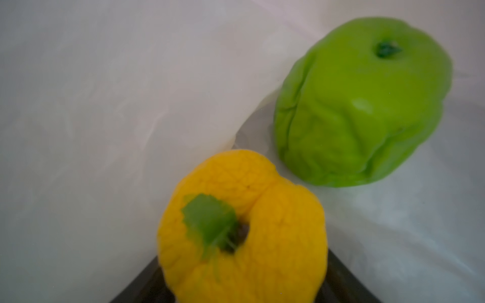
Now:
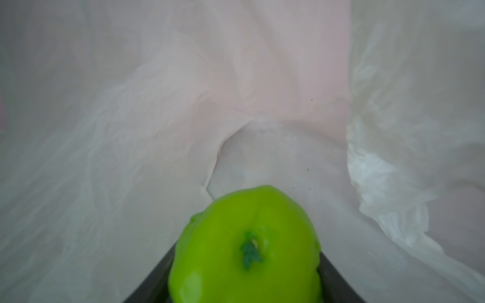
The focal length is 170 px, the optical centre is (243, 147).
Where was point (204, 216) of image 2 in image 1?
moved
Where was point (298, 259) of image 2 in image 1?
moved
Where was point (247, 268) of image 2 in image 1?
moved
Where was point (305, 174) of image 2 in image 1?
[443, 174]
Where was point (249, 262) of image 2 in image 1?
moved
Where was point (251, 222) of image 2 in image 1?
moved
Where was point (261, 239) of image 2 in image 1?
moved
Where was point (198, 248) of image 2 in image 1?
moved
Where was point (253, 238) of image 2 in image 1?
moved
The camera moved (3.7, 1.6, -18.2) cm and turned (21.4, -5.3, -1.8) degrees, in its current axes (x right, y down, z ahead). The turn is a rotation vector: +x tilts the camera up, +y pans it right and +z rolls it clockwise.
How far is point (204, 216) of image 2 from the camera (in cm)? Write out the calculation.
In image 1: it moved, so can't triangulate
Depth by eye ≈ 7.0 cm
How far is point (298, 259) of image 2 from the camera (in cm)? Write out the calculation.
In image 1: it moved, so can't triangulate
Depth by eye ≈ 6.4 cm
